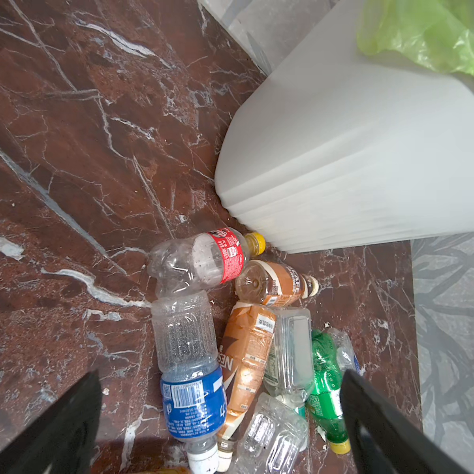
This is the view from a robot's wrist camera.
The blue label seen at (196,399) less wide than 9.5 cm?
Yes.
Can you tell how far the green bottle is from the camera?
37.2 cm.
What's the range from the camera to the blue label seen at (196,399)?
24.6 cm.
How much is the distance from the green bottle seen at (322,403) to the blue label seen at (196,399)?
22.3 cm.
